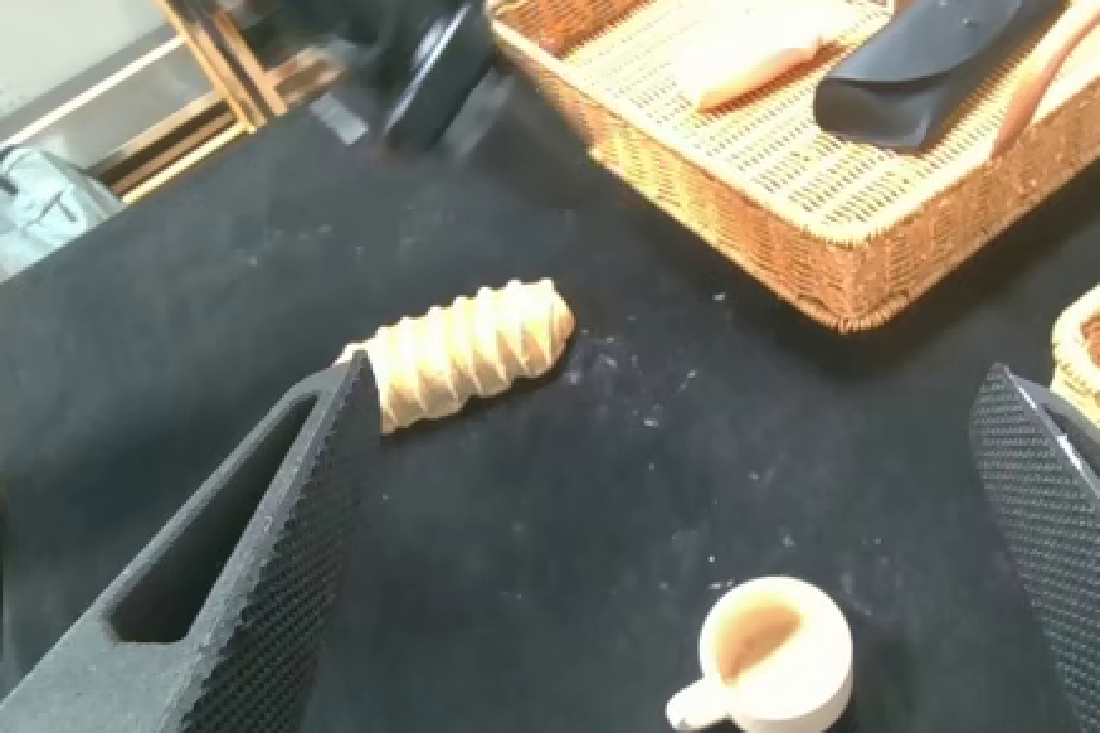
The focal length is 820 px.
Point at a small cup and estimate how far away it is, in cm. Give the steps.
Position in the image: (801, 681)
Edge pixels: (700, 650), (853, 668)
Size in pixels = sqrt((853 - 700)^2 + (668 - 650)^2) = 154 px
True size ≈ 5.7 cm
Depth = focal length * true size / size in pixels = 820 * 5.7 / 154 = 30.4 cm
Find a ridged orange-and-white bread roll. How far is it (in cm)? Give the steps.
Position in the image: (449, 356)
Edge pixels: (445, 309), (478, 396)
Size in pixels = sqrt((478 - 445)^2 + (396 - 309)^2) = 93 px
True size ≈ 5.4 cm
Depth = focal length * true size / size in pixels = 820 * 5.4 / 93 = 47.6 cm
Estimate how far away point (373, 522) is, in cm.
43.8
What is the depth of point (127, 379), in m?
0.566
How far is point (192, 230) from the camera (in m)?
0.660
